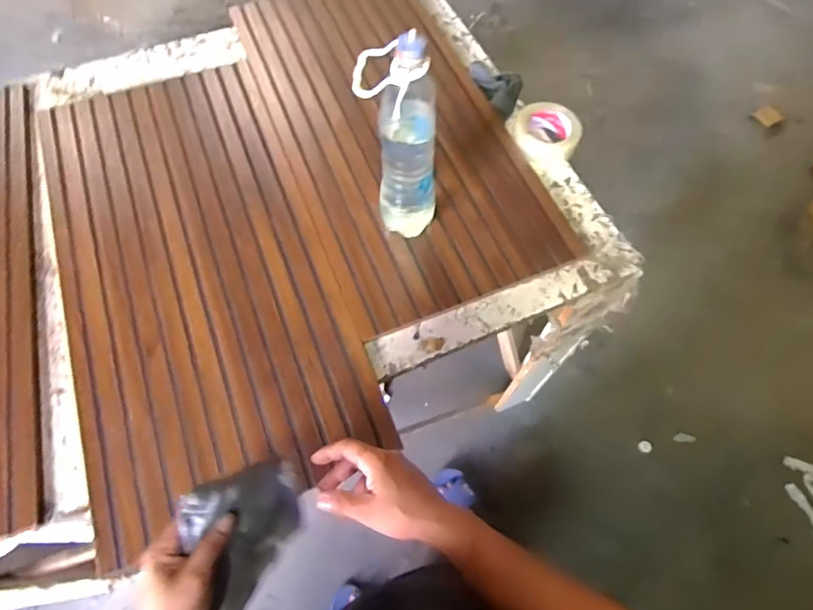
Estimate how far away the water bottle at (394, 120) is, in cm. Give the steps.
Edge pixels: (380, 47), (419, 235)
Real span ≈ 24.6 cm
Apparent span = √((419 − 380)² + (235 − 47)²) = 192 px
Focal length ≈ 470 px
Distance = focal length × real span ÷ apparent span = 470 × 24.6 ÷ 192 = 60.2 cm
